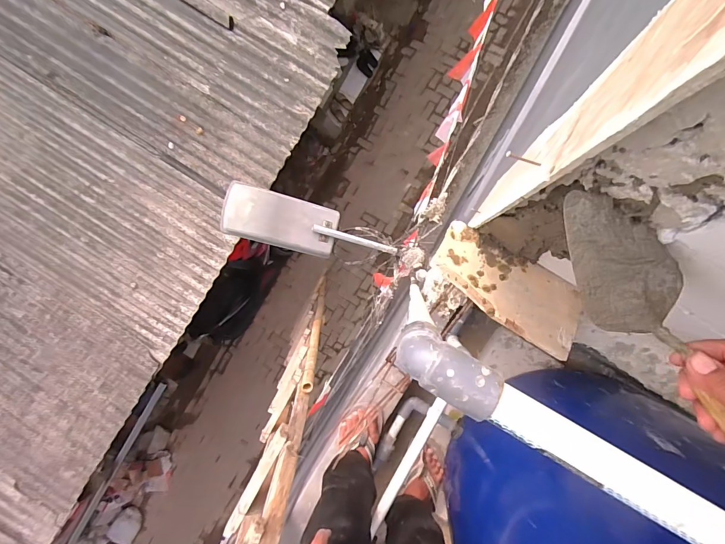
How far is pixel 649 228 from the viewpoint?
346 millimetres

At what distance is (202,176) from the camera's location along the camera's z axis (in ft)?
6.08

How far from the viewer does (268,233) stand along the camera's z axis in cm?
96.0

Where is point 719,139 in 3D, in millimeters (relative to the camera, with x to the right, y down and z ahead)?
(218, -81, 222)

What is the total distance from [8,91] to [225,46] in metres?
1.06

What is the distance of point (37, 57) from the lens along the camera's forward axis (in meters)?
1.74

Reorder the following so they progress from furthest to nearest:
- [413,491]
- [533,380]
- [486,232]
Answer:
1. [413,491]
2. [533,380]
3. [486,232]

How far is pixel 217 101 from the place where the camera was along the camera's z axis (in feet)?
5.90

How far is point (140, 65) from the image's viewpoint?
1.75 m

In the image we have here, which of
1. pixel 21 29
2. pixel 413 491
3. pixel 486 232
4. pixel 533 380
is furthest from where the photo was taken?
pixel 21 29

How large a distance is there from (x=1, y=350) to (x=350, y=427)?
2.22 m

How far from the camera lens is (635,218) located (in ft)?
1.12

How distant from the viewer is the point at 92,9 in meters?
1.71

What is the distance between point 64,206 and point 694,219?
7.786ft

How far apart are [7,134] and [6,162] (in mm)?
133

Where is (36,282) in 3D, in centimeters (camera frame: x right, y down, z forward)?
(-166.7, 5.6, 186.3)

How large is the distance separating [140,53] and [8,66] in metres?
0.62

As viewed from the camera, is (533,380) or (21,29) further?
(21,29)

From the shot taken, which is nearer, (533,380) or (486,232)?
(486,232)

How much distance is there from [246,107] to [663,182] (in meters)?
1.89

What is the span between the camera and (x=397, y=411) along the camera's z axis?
1.02 m

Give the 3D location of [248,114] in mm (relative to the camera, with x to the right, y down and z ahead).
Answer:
(-565, -781, 1808)

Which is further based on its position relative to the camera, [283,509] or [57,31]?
[57,31]
